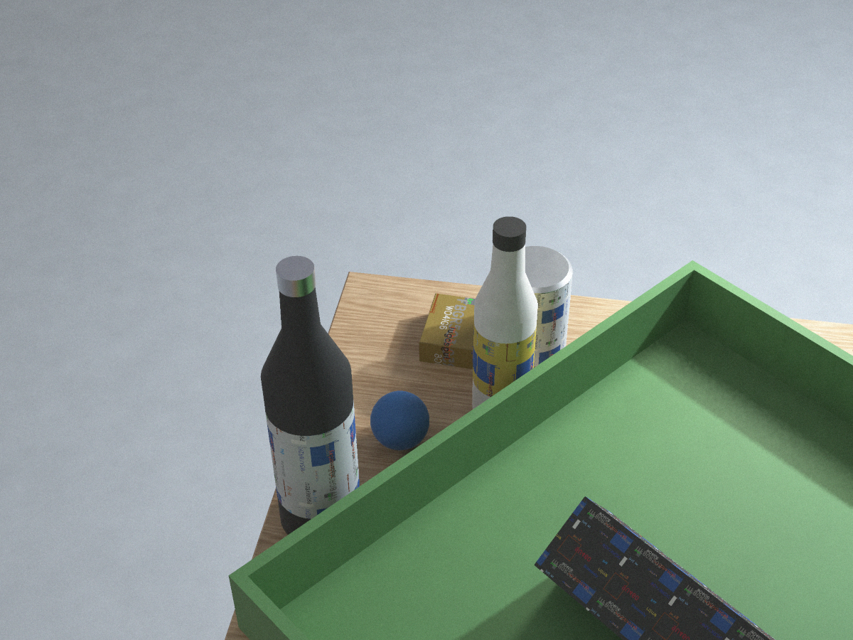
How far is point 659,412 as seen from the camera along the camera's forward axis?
4.112ft

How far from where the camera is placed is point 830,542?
1132 mm

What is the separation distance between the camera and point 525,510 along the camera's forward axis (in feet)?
3.814

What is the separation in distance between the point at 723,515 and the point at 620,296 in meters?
1.204

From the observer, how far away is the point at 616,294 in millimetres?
2337

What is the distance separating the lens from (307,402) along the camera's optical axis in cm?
101.2

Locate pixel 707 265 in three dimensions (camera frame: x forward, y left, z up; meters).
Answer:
(2.398, -0.543, 0.105)

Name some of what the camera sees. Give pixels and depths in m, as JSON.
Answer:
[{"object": "ball", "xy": [399, 420], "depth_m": 1.185}]

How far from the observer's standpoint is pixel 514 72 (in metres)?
2.925

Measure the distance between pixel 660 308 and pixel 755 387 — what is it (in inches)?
4.99

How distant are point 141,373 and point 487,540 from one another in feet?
3.936

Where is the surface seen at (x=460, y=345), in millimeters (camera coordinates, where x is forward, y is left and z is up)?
(1292, -36, -27)

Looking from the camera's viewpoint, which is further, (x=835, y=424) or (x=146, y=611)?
(x=146, y=611)

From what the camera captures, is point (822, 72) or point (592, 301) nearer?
point (592, 301)

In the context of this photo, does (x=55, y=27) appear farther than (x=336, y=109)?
Yes

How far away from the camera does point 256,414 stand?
2.118 meters

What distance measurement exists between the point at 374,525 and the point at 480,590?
0.112 m

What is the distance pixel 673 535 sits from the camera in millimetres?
1140
